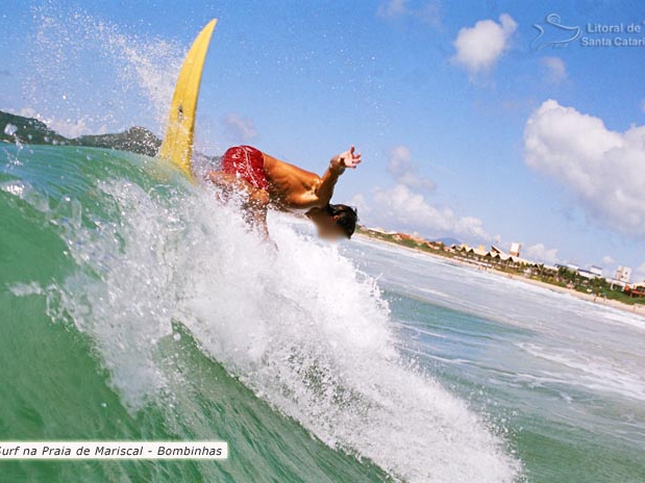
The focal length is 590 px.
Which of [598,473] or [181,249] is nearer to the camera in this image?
[181,249]

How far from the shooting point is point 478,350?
29.1ft

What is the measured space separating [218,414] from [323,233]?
2864 millimetres

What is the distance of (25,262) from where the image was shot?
2579mm

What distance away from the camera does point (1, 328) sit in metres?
2.31

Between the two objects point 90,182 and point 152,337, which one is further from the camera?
point 90,182

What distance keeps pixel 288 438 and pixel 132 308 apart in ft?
4.10

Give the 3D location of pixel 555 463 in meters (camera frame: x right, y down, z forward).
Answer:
(1.86, 1.78, 4.67)

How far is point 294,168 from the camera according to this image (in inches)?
212

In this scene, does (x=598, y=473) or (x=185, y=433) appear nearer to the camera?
(x=185, y=433)

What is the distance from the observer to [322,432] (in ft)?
12.2

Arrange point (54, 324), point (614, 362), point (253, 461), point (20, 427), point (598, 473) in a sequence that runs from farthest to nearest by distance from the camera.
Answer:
1. point (614, 362)
2. point (598, 473)
3. point (253, 461)
4. point (54, 324)
5. point (20, 427)

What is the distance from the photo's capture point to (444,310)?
12.9m

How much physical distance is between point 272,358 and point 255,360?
16 centimetres

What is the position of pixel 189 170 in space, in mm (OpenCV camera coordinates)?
(-1258, -674, 5587)

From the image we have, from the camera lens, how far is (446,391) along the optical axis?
579 cm

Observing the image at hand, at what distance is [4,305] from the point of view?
237cm

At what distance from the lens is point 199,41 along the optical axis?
6464 mm

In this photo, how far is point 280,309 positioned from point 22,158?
2255mm

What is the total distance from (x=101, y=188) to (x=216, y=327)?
117 centimetres

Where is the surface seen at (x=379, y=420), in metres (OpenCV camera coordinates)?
(0.41, 1.27, 4.19)

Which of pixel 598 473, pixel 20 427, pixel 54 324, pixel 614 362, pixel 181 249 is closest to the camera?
pixel 20 427

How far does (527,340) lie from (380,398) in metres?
7.97
